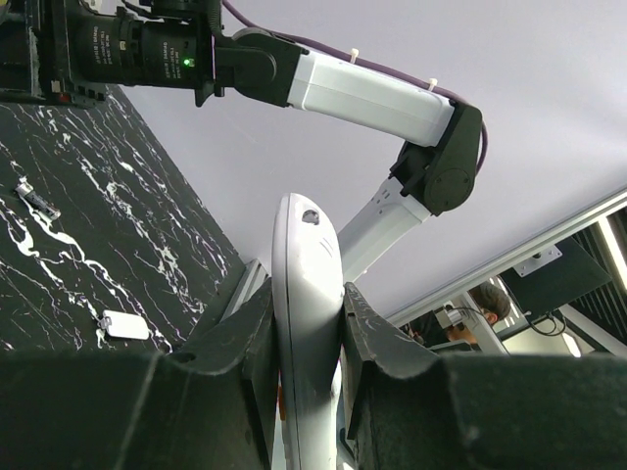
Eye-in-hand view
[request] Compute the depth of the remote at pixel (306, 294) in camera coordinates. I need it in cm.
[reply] Its depth is about 10.1 cm.
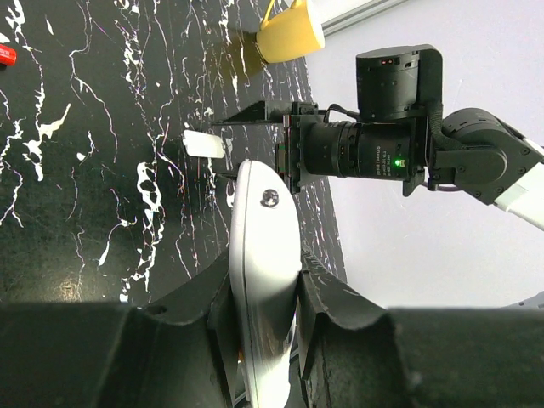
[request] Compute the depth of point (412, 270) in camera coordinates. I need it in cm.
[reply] Its depth is about 77.1 cm.
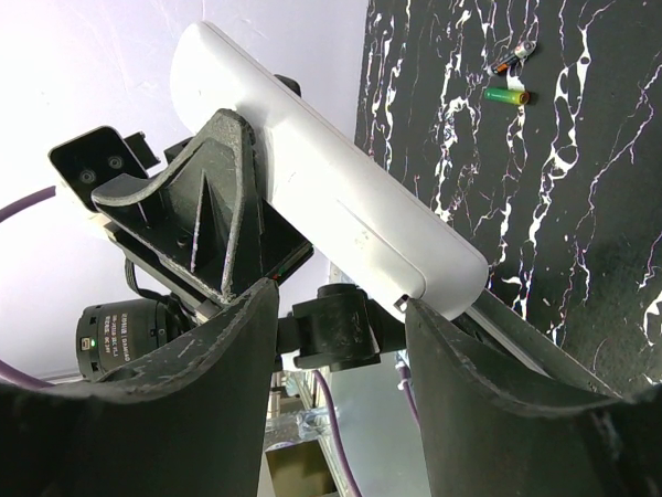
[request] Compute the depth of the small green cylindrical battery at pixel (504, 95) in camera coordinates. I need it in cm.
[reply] Its depth is about 34.7 cm.
